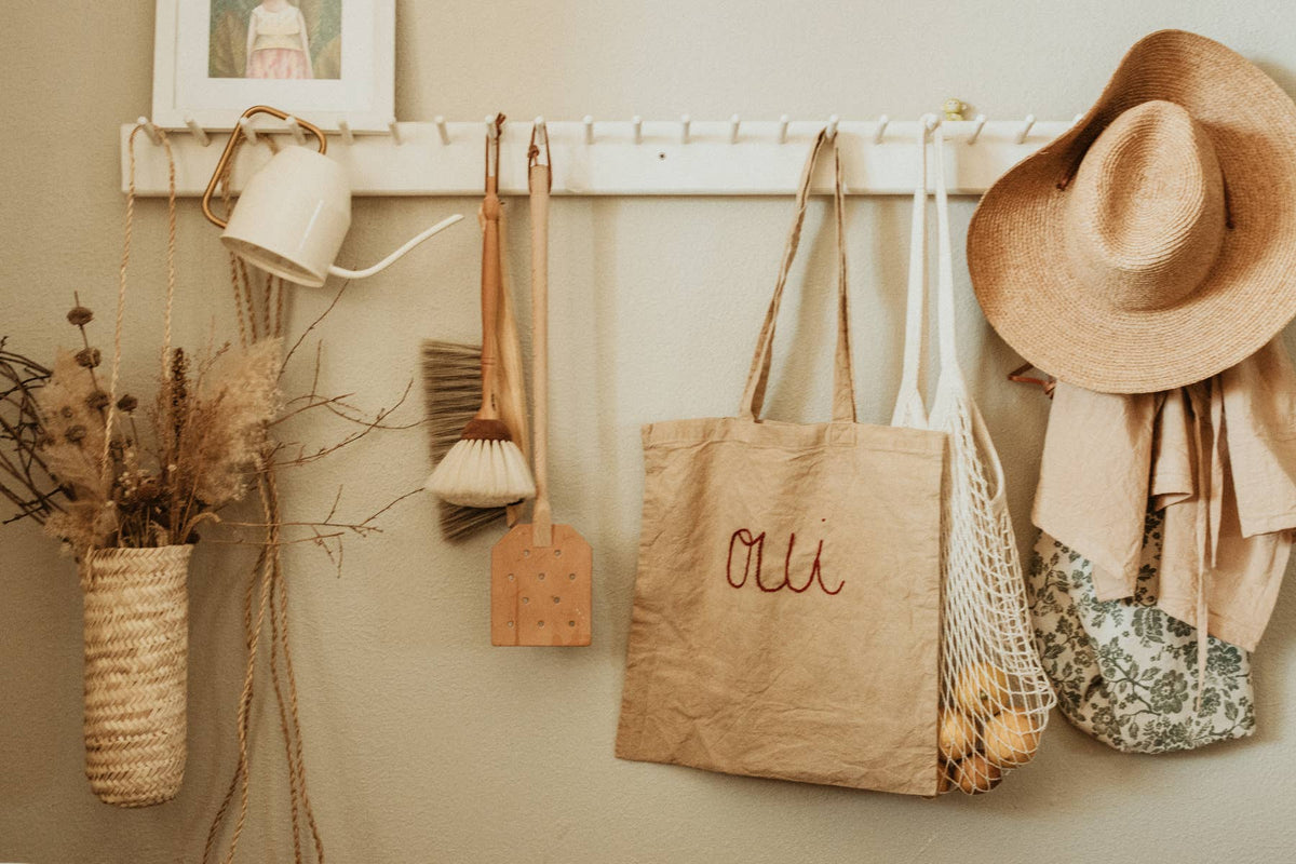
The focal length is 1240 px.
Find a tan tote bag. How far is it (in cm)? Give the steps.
Pixel: (788, 589)
Opposite edges: (783, 774), (819, 137)
Apparent size = √((819 − 783)² + (774 − 137)²) = 638 px
Real size ≈ 74.2 cm
Distance = focal length × real size ÷ apparent size = 1240 × 74.2 ÷ 638 = 144.2 cm
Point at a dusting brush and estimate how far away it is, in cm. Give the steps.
Pixel: (486, 433)
Opposite edges: (481, 505), (497, 132)
Apparent size = √((497 − 481)² + (505 − 132)²) = 373 px
Real size ≈ 42.4 cm
Distance = focal length × real size ÷ apparent size = 1240 × 42.4 ÷ 373 = 141.0 cm
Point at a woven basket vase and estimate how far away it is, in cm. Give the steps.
Pixel: (136, 673)
Opposite edges: (134, 805), (138, 551)
Apparent size = √((138 − 134)² + (805 − 551)²) = 254 px
Real size ≈ 27.6 cm
Distance = focal length × real size ÷ apparent size = 1240 × 27.6 ÷ 254 = 134.7 cm
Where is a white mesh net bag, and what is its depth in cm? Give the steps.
Pixel: (971, 547)
Opposite edges: (925, 132), (997, 780)
Apparent size = √((997 − 925)² + (780 − 132)²) = 652 px
Real size ≈ 74.1 cm
Distance = focal length × real size ÷ apparent size = 1240 × 74.1 ÷ 652 = 140.9 cm
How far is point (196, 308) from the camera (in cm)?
153.5
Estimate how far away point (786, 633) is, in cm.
144.5
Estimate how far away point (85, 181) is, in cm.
153.8
